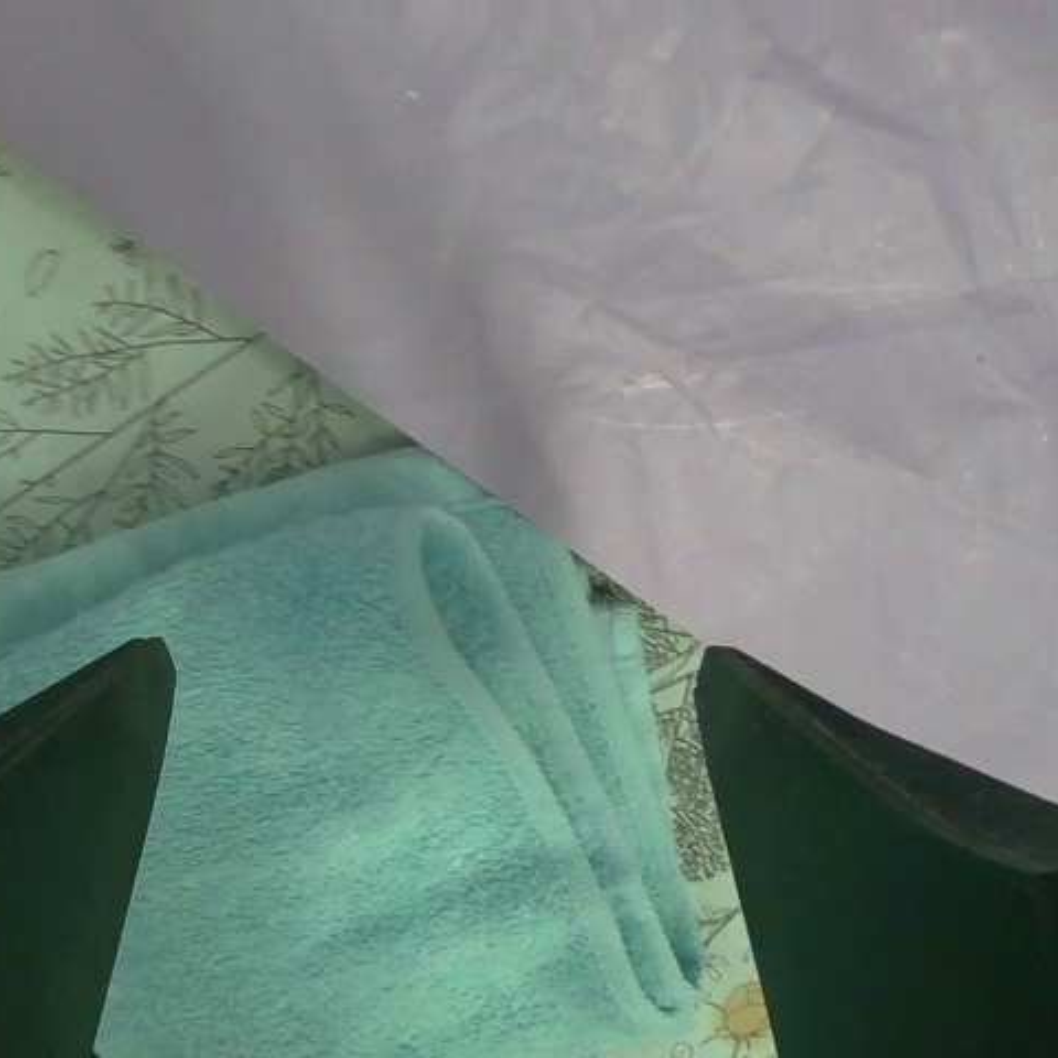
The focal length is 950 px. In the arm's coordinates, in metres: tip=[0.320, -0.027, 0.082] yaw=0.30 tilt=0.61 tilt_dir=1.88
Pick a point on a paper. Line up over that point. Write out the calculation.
Paper: pixel (858, 292)
Where the gripper would land: (443, 577)
Error right in the image ≈ 0.086 m
Error up in the image ≈ 0.055 m
Image right, in the arm's axes = (cos(yaw), sin(yaw)) = (cos(0.30), sin(0.30)) = (0.955, 0.296)
Image up, in the arm's axes = (-sin(yaw), cos(yaw)) = (-0.296, 0.955)
Move = error right × image right + error up × image up = 0.086 × (0.955, 0.296) + 0.055 × (-0.296, 0.955) = (0.066, 0.078) m
New position = tip + move = (0.320, -0.027) + (0.066, 0.078) = (0.386, 0.051) m
Distance to move = √(0.066² + 0.078²) = 0.102 m
Lined up to begin with (within 0.02 m)? 0.102 ≥ 0.02, so no
